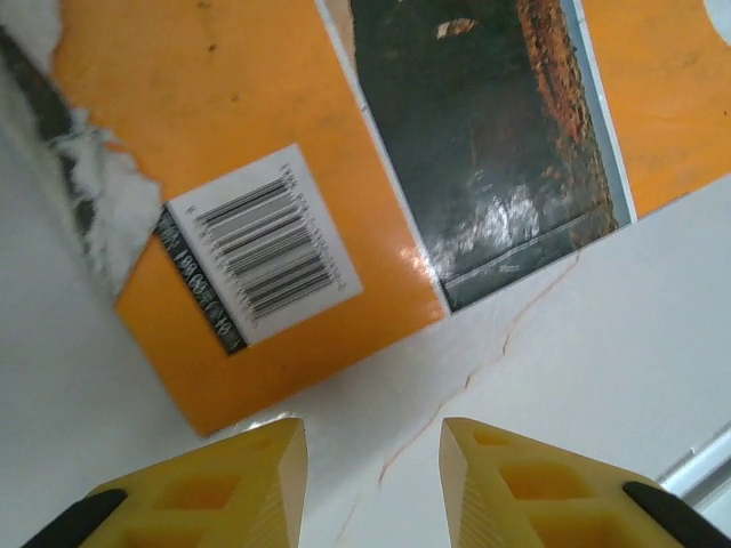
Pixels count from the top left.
what is distance between the orange book at pixel (x=230, y=137) and pixel (x=561, y=242)
(in cm) Tell me briefly.
About 8.0 centimetres.
what is distance between pixel (x=524, y=268) and pixel (x=255, y=317)
(in cm) Tell me briefly.
About 6.5 centimetres.
what is distance between pixel (x=427, y=244) and pixel (x=464, y=64)
(in cm) Tell me briefly.
About 3.9 centimetres.
what is distance between pixel (x=359, y=113) and pixel (x=104, y=232)
(in cm) Tell me briefly.
About 5.6 centimetres.
i need the depth for pixel (x=255, y=317)
(in cm) Tell me briefly.
Roughly 9.8 centimetres.
Find the depth of pixel (x=524, y=268). (in cm) Tell me briefly.
Roughly 10.9 centimetres.
